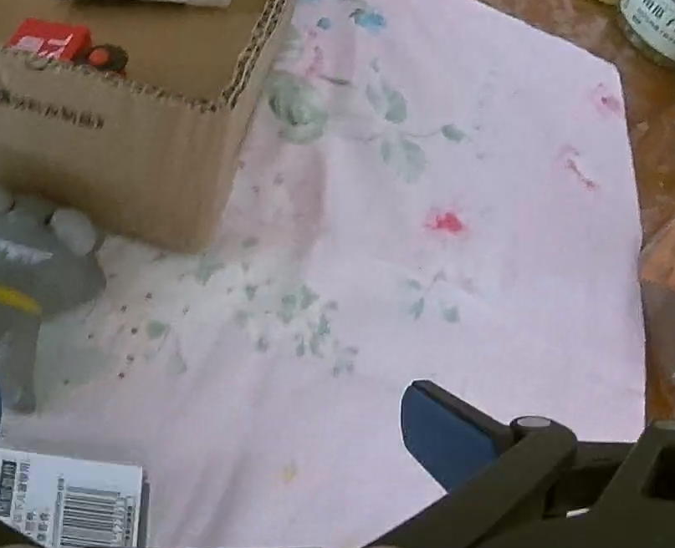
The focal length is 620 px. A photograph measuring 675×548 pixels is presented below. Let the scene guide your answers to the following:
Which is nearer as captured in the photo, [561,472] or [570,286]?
[561,472]

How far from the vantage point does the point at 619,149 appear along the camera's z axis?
33.4cm

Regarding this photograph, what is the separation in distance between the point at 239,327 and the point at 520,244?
13.5 cm

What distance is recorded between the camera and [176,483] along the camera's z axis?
184mm

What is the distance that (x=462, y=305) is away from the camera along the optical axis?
24.8 cm

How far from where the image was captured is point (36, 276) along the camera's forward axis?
16.7 centimetres

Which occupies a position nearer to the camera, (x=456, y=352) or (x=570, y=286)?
(x=456, y=352)

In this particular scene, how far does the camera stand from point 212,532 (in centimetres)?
17.9

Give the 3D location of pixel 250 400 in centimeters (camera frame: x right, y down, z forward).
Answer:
(-2.8, 4.2, 20.4)

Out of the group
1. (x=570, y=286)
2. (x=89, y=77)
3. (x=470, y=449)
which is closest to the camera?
(x=470, y=449)

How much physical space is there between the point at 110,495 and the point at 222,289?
0.08 meters

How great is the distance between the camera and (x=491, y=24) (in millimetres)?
358

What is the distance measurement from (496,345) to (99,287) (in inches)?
6.01

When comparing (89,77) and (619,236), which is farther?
(619,236)

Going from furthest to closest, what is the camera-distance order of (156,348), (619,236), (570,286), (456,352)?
(619,236) → (570,286) → (456,352) → (156,348)

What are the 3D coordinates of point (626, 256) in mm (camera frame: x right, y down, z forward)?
(148, -7, 292)

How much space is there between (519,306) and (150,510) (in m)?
0.17

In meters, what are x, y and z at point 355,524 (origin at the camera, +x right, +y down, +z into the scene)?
(0.009, 0.082, 0.194)

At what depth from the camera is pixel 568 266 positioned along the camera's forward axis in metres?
0.28

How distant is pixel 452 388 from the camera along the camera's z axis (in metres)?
0.23

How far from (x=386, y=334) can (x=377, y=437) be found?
4.0 centimetres

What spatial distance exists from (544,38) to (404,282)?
0.23 meters

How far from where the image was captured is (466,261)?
10.22 inches
